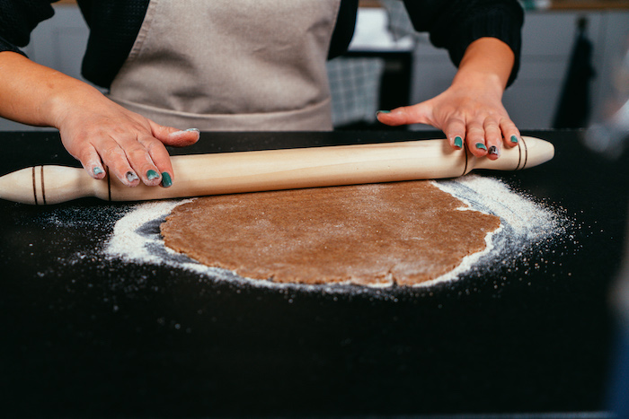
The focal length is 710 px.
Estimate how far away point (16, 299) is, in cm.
50.7
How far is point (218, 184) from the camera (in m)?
0.681
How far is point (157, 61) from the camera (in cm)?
90.8
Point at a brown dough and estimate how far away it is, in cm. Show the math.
Position in the image: (331, 234)
Opposite edges: (163, 234), (498, 226)
Size in pixels = √((498 − 163)² + (234 − 226)²) = 335 px
Actual size ≈ 29.0 cm
Depth = focal length × actual size ÷ size in pixels = 710 × 29.0 ÷ 335 = 61.5 cm
